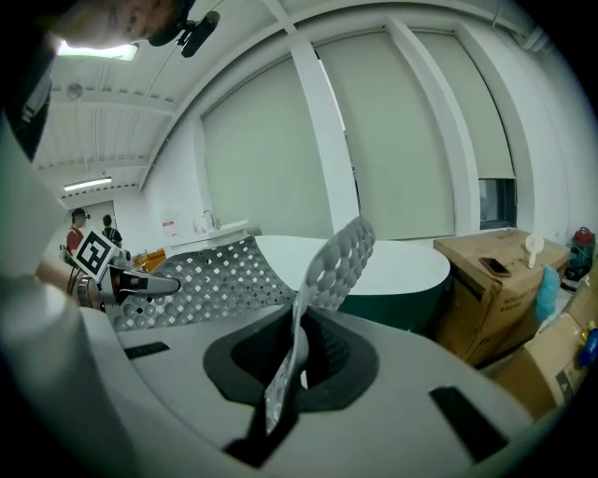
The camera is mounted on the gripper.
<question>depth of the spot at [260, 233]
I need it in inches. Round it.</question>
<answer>Approximately 60 inches.</answer>
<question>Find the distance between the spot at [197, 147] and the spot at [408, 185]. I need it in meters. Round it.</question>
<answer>That's roughly 2.50 meters.</answer>
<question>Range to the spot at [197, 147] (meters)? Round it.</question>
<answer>It's 1.52 meters away.</answer>
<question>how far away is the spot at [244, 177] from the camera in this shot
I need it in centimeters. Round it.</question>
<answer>143 centimeters.</answer>
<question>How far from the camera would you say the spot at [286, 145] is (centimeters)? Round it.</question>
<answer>About 117 centimeters.</answer>
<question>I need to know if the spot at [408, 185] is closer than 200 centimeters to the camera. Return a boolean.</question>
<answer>true</answer>
